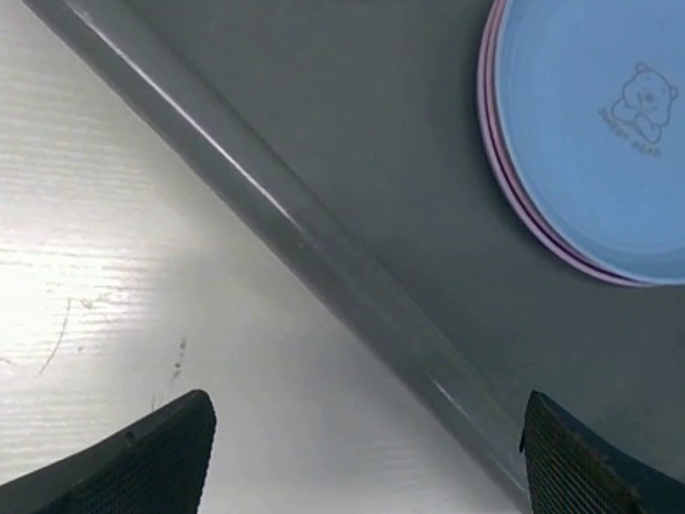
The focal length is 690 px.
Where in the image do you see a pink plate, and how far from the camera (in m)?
(530, 225), 0.347 m

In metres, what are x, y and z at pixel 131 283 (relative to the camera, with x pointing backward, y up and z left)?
(-0.326, -0.013, 0.098)

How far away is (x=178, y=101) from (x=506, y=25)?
0.196 metres

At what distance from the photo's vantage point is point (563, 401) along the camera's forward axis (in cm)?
37.1

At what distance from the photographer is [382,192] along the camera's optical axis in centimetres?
35.5

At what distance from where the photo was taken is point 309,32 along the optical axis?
35.2 cm

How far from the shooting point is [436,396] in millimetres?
209

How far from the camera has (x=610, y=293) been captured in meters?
0.382

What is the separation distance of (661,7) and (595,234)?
5.03 inches

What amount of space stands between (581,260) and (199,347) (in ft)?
0.649

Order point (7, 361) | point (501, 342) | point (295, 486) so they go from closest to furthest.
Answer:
point (7, 361) → point (295, 486) → point (501, 342)

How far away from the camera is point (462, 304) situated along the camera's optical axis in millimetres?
361

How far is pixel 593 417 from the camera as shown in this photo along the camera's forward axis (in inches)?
14.77

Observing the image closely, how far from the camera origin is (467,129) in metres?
0.368

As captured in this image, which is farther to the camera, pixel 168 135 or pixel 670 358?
pixel 670 358

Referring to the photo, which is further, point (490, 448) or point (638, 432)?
point (638, 432)

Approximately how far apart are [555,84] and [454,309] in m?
0.126

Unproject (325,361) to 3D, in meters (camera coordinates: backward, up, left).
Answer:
(-0.345, -0.053, 0.008)

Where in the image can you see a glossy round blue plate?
(649, 87)
